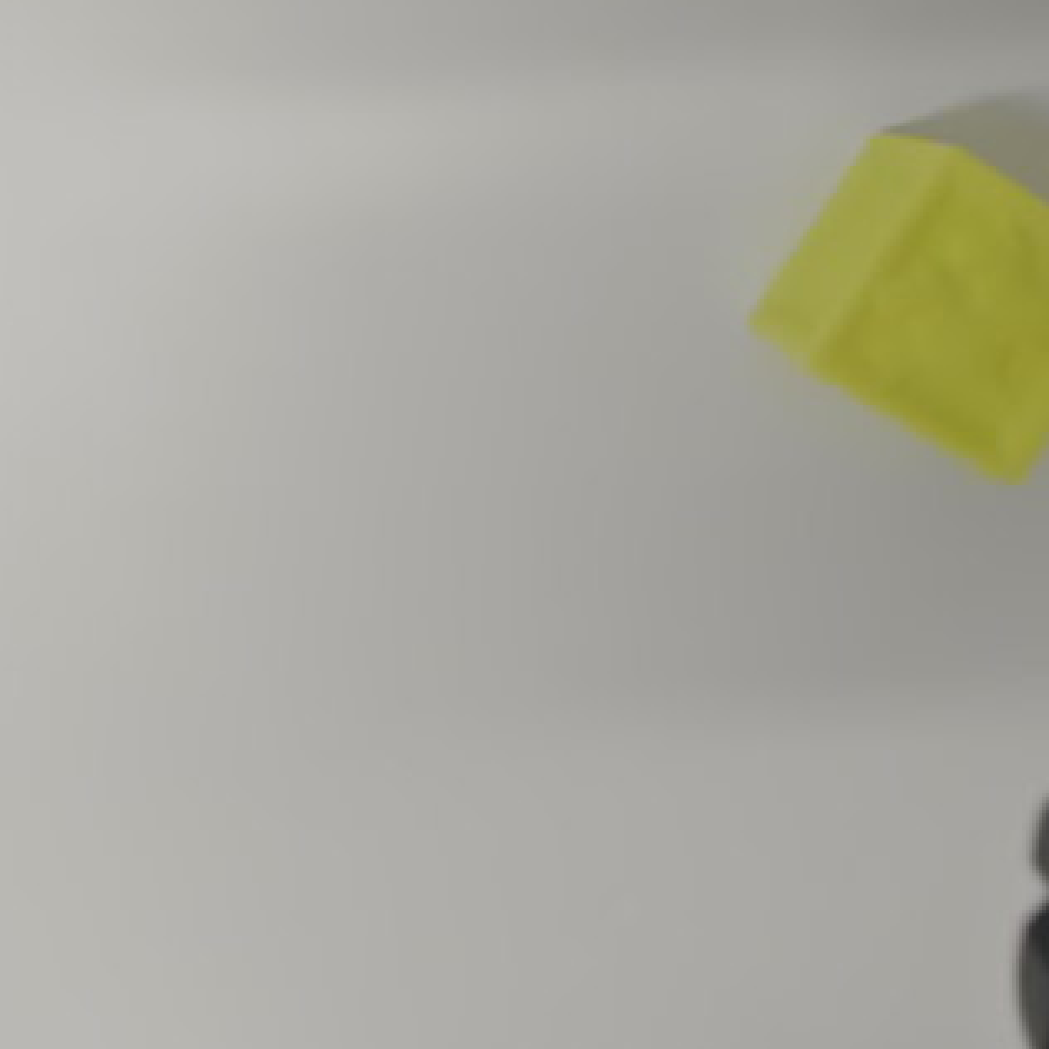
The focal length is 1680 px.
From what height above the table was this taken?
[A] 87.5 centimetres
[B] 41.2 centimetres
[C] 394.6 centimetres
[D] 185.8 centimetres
[B] 41.2 centimetres
